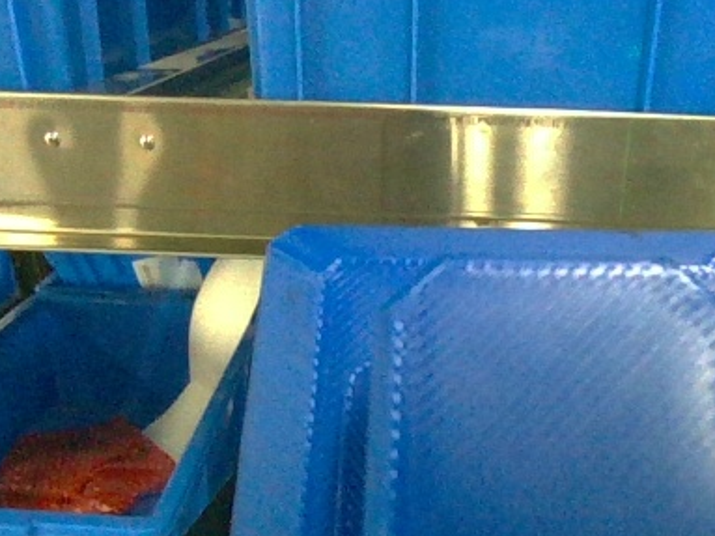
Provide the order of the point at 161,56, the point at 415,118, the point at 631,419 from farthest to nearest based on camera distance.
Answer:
the point at 161,56 > the point at 415,118 > the point at 631,419

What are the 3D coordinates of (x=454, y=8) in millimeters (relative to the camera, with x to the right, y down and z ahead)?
(54, -144, 413)

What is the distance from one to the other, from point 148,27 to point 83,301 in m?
0.645

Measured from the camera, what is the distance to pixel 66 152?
0.433 meters

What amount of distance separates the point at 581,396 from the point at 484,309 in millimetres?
11

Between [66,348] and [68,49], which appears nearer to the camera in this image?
[68,49]

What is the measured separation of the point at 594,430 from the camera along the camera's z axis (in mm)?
62

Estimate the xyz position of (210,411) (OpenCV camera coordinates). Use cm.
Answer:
(-16.1, 15.8, 84.5)

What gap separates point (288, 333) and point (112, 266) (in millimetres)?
1151

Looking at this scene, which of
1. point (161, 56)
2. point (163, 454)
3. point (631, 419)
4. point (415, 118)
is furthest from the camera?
point (163, 454)

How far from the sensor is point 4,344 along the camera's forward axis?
1.040m

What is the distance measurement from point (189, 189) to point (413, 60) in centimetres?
14.5

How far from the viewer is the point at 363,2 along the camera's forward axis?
0.416 metres

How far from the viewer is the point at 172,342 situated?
1.149m

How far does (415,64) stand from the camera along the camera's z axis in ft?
1.387

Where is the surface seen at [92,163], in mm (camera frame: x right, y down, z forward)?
(-147, -59, 434)

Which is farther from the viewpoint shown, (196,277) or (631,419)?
(196,277)

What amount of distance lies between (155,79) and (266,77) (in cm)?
12.7

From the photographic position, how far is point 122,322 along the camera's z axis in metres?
1.142

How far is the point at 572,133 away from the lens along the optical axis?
1.273 ft

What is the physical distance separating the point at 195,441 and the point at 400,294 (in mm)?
761

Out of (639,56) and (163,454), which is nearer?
(639,56)

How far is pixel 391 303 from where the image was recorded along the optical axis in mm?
68
